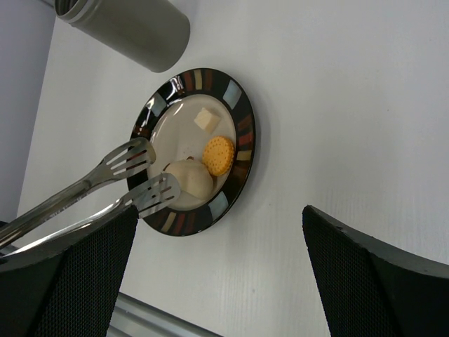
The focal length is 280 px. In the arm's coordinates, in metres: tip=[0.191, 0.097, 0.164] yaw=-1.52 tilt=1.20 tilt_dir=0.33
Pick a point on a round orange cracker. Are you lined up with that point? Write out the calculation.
Round orange cracker: at (218, 154)
Where the gripper would land if it went straight down: (309, 221)
Gap right in the picture ≈ -0.097 m
Gap up in the picture ≈ 0.079 m
Picture right, in the arm's axes = (cos(yaw), sin(yaw)) = (cos(-1.52), sin(-1.52)) = (0.051, -0.999)
Picture up, in the arm's axes = (-sin(yaw), cos(yaw)) = (0.999, 0.051)
Move = gap right * picture right + gap up * picture up = -0.097 * (0.051, -0.999) + 0.079 * (0.999, 0.051) = (0.074, 0.101) m
Target = tip + move = (0.191, 0.097) + (0.074, 0.101) = (0.265, 0.198) m
Length of the move = sqrt(0.074^2 + 0.101^2) = 0.125 m
Lined up (within 0.02 m)? 0.125 >= 0.02, so no
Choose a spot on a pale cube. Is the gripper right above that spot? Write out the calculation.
Pale cube: at (206, 119)
Where the gripper would land if it went straight down: (309, 221)
Gap right in the picture ≈ -0.115 m
Gap up in the picture ≈ 0.128 m
Picture right, in the arm's axes = (cos(yaw), sin(yaw)) = (cos(-1.52), sin(-1.52)) = (0.051, -0.999)
Picture up, in the arm's axes = (-sin(yaw), cos(yaw)) = (0.999, 0.051)
Move = gap right * picture right + gap up * picture up = -0.115 * (0.051, -0.999) + 0.128 * (0.999, 0.051) = (0.122, 0.121) m
Target = tip + move = (0.191, 0.097) + (0.122, 0.121) = (0.313, 0.218) m
Length of the move = sqrt(0.122^2 + 0.121^2) = 0.172 m
Lined up (within 0.02 m)? 0.172 >= 0.02, so no
